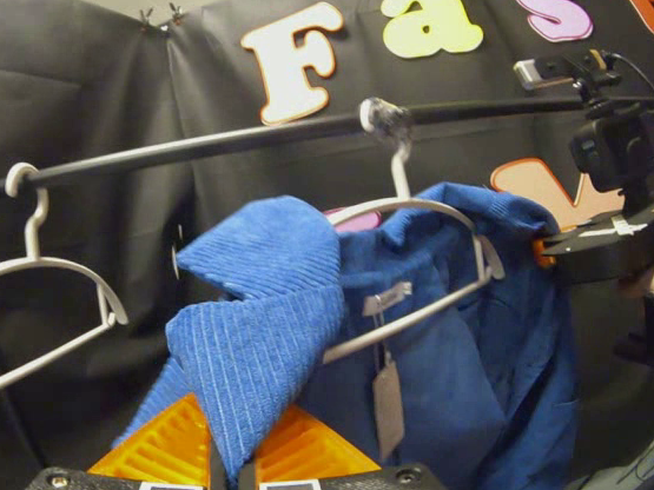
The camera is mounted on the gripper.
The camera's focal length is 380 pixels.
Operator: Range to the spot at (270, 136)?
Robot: 25.9 cm
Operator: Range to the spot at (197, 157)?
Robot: 25.3 cm
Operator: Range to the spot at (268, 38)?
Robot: 82.0 cm
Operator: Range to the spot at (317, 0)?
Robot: 78.5 cm
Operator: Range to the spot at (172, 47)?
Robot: 94.2 cm
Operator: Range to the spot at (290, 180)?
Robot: 81.4 cm
